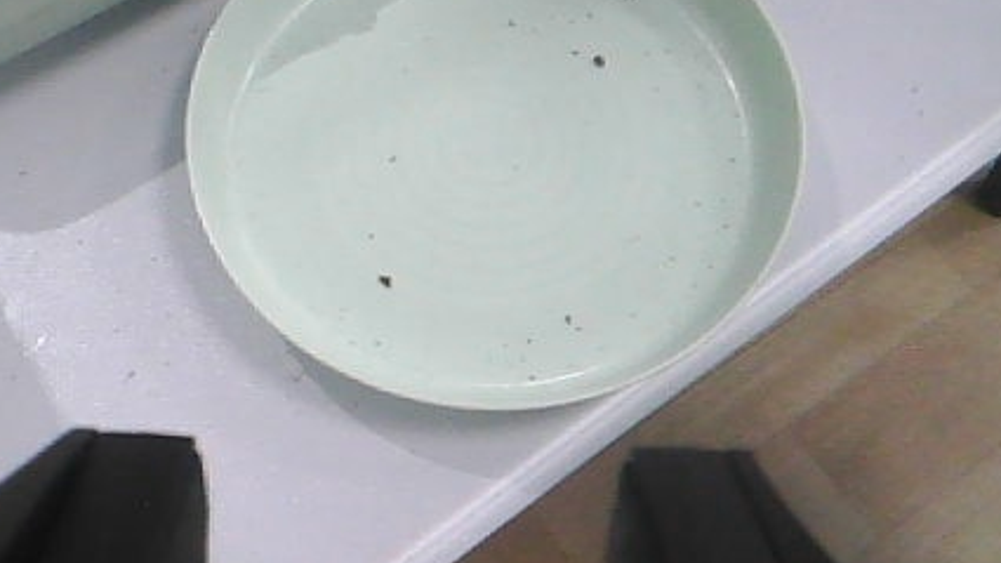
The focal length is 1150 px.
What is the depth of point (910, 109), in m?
0.369
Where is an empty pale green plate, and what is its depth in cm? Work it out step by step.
Position in the image: (498, 142)
Edge pixels: (187, 141), (801, 141)
Span in the image = 801 - 187 = 614 px
True span ≈ 18.4 cm
Depth = focal length * true span / span in the image = 1150 * 18.4 / 614 = 34.5 cm
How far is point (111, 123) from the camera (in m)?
0.374
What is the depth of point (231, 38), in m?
0.365
